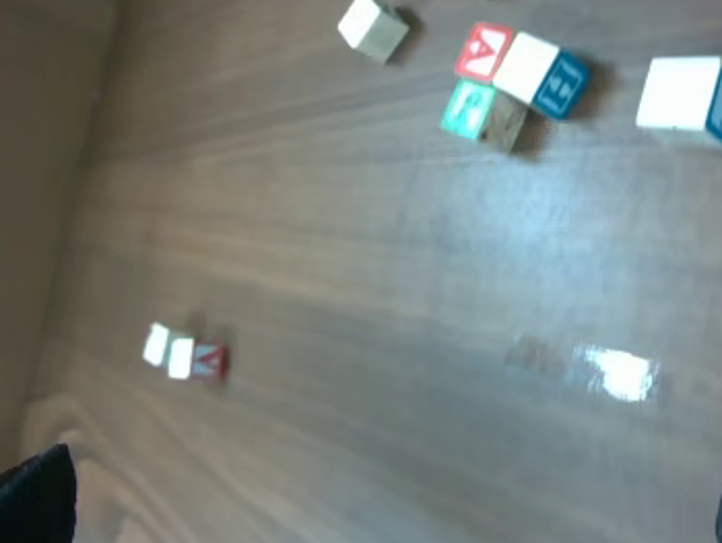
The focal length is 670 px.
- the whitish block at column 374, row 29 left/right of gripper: Left
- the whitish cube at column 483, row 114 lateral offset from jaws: Right by 4.3 centimeters
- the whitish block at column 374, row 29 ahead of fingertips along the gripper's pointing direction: 38.6 centimeters
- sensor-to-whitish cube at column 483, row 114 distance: 35.1 centimeters
